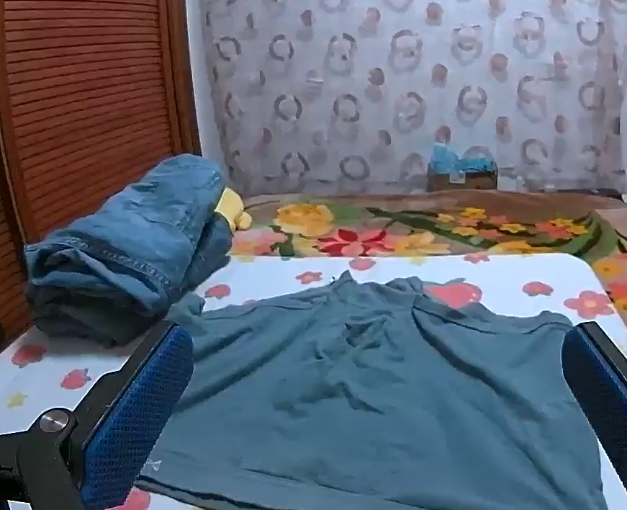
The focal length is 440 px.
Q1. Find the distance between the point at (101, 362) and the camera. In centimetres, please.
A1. about 44.8 cm

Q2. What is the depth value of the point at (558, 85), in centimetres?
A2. about 177.1 cm

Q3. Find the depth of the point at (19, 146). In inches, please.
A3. about 32.3 in

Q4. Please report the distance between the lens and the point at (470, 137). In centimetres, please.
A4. about 201.6 cm

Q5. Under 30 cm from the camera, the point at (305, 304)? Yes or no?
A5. no

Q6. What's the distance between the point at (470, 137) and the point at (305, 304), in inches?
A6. about 70.3 in

